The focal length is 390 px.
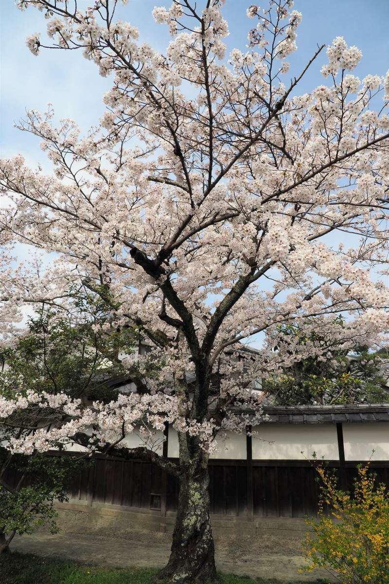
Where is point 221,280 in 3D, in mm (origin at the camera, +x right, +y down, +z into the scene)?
(694, -306, 10070)

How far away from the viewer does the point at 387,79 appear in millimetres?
5879

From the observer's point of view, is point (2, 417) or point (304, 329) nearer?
point (2, 417)

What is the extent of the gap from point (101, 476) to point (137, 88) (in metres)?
11.1

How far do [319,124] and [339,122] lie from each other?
1145 mm

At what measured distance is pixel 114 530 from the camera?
11.2m

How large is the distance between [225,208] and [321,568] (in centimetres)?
786

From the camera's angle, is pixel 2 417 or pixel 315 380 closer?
pixel 2 417

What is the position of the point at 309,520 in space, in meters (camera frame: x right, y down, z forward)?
(2.15, 4.30, 7.35)

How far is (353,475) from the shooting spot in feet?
32.7

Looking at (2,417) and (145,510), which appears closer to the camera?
(2,417)

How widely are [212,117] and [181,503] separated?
7132 millimetres

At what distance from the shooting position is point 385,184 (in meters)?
7.33

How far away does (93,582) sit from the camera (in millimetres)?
7250

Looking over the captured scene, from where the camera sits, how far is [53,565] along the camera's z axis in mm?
8156

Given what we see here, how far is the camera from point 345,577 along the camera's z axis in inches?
243

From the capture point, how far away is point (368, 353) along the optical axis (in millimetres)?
14242

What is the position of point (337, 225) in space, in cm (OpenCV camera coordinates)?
(278, -129, 760)

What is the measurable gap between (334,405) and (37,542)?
8.58m

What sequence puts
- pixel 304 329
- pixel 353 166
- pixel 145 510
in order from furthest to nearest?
pixel 145 510, pixel 304 329, pixel 353 166

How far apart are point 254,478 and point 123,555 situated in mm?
3790

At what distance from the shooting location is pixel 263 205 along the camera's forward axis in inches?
278

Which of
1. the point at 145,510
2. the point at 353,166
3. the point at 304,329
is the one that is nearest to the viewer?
the point at 353,166
